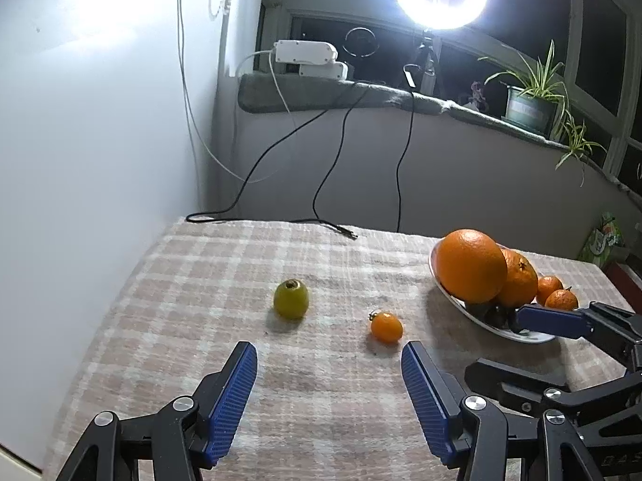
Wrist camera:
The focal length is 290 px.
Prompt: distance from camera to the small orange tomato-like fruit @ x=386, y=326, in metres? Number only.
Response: 0.240

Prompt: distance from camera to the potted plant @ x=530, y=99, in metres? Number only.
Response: 0.534

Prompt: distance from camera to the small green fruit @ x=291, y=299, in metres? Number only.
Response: 0.245

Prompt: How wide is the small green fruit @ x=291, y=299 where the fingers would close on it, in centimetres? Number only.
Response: 3.1

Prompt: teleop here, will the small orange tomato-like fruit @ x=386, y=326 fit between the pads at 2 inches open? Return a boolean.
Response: true

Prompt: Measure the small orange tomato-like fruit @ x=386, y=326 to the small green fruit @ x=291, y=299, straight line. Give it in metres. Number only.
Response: 0.084

